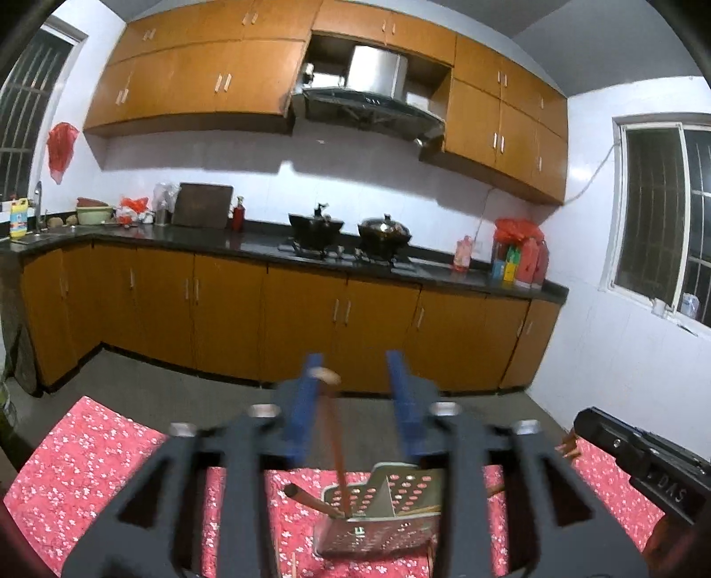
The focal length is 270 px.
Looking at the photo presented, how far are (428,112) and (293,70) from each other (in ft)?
2.57

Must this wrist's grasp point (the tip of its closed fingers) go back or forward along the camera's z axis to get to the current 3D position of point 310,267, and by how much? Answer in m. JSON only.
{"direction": "forward", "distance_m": 1.119}

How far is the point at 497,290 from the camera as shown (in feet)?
4.73

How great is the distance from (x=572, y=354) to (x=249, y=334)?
79.74 inches

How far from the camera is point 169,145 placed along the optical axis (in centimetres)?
143.6

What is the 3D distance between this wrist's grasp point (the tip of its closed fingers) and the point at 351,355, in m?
1.31

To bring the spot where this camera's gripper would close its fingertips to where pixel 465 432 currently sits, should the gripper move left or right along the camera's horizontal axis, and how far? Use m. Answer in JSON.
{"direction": "right", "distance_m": 0.031}

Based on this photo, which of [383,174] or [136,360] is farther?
[383,174]

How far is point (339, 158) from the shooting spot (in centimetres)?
165.8

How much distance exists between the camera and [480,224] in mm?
1907

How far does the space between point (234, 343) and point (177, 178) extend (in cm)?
124.4

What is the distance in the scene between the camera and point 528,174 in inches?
58.14

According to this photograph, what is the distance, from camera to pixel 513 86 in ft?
4.22

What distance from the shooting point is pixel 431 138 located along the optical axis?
4.995 feet

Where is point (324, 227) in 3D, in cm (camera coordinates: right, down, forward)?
(-15.8, -31.3, 138.2)

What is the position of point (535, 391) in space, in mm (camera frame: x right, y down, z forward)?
(1384, 791, 1665)

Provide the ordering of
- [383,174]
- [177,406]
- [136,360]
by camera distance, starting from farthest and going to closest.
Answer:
[383,174] > [136,360] > [177,406]

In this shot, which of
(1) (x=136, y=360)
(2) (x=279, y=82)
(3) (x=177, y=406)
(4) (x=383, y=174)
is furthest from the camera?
(4) (x=383, y=174)

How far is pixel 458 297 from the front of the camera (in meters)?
1.40

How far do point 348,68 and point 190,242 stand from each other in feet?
4.37

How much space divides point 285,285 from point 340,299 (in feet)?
0.88

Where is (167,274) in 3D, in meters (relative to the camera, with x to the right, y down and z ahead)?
(-0.936, -0.073, 1.140)

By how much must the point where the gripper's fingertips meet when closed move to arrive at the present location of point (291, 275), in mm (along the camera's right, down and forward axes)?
(-291, -94, 1111)

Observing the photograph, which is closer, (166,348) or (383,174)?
(166,348)

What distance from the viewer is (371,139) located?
5.421 ft

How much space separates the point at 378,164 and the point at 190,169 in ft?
4.27
